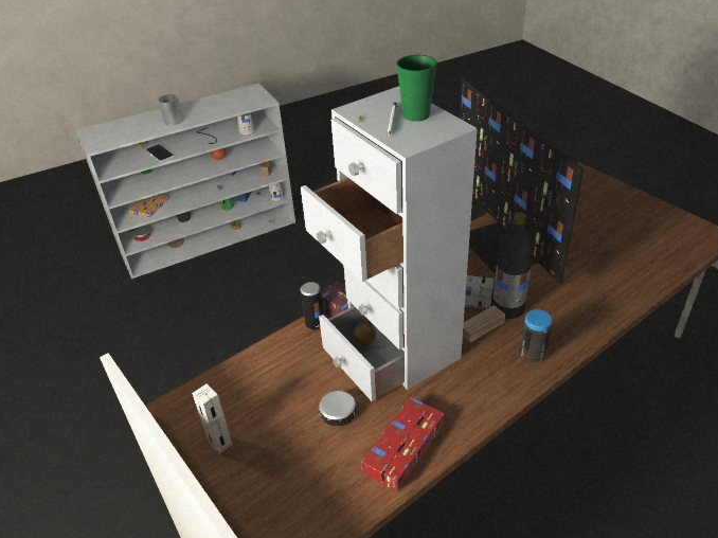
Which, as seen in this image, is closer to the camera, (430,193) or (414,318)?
(430,193)

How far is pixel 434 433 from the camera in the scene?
1497mm

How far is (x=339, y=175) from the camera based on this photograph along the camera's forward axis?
1458mm

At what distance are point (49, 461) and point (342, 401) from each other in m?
1.551

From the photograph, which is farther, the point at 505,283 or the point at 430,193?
the point at 505,283

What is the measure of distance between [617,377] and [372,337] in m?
1.452

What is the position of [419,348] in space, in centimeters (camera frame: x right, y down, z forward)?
(14.4, 18.9, 155.6)

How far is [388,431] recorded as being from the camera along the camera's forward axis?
4.848 feet

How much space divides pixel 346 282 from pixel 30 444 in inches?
67.02

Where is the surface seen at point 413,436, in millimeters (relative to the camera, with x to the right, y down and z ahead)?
(121, 373, 1463)

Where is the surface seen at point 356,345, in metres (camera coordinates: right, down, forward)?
(-0.007, 0.201, 1.725)

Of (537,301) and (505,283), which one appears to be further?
(537,301)

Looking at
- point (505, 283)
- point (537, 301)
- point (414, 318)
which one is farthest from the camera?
point (537, 301)

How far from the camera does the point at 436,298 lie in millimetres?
1488

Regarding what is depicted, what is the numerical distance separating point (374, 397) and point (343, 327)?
22.2cm

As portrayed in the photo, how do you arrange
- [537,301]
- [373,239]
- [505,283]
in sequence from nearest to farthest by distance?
[373,239] < [505,283] < [537,301]

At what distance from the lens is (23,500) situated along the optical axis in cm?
240.2

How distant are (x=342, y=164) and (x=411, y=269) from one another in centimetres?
26.5

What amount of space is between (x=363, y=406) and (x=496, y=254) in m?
0.678

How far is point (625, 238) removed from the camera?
2029 mm

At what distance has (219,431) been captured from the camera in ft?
4.818

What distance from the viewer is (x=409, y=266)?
4.499 feet

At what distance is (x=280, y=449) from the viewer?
1.507 m
